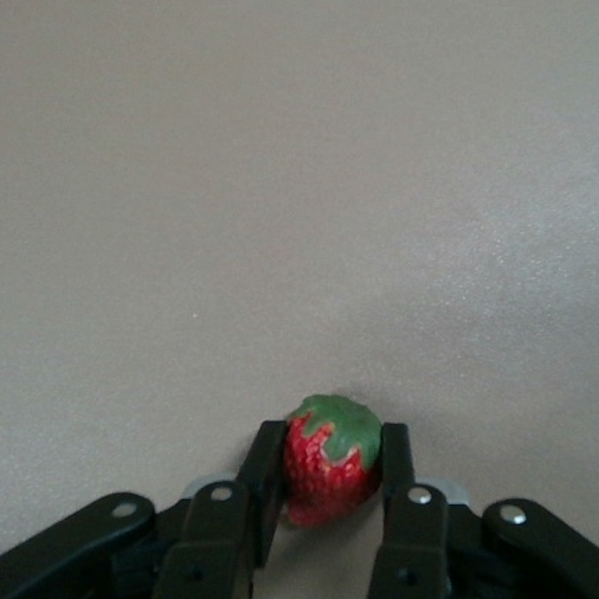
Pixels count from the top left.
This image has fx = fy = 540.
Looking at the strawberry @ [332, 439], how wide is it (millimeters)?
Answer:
Around 25 mm, I'd say.
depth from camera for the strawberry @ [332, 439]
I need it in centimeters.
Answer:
It's 14.0 cm away.
